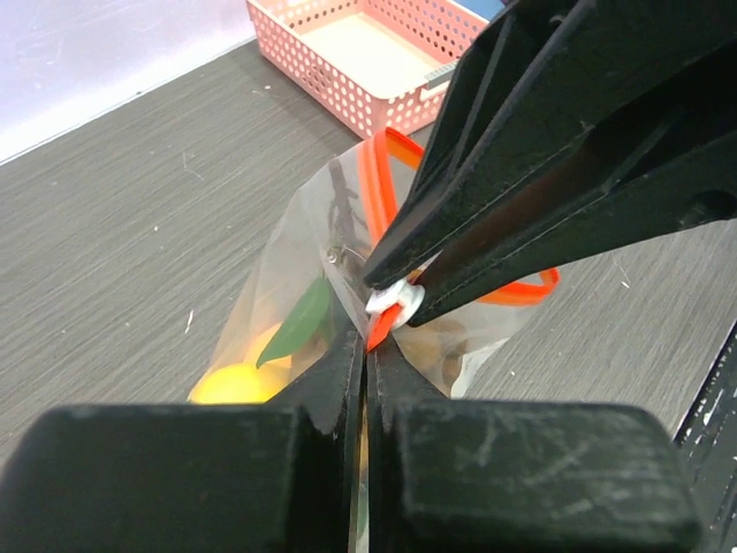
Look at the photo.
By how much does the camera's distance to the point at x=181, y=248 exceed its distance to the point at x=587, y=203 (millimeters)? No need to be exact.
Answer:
366
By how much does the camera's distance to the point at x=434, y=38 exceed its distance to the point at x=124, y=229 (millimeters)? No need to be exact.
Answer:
154
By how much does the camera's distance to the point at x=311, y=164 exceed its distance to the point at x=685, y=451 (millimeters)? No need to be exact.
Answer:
170
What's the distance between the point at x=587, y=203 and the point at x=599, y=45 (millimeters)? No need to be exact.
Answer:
31
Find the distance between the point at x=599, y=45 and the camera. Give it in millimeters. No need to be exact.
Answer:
72
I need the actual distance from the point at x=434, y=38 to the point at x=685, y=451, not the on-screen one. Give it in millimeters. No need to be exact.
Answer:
565
